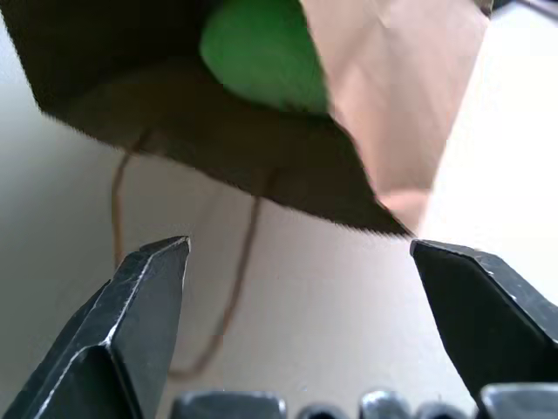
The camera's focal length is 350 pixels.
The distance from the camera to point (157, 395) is 0.07 meters.
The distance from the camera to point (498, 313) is 0.07 meters.
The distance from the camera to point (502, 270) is 0.07 meters.
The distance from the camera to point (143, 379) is 0.06 meters.
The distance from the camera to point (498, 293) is 0.07 meters.
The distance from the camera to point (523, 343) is 0.06 meters.
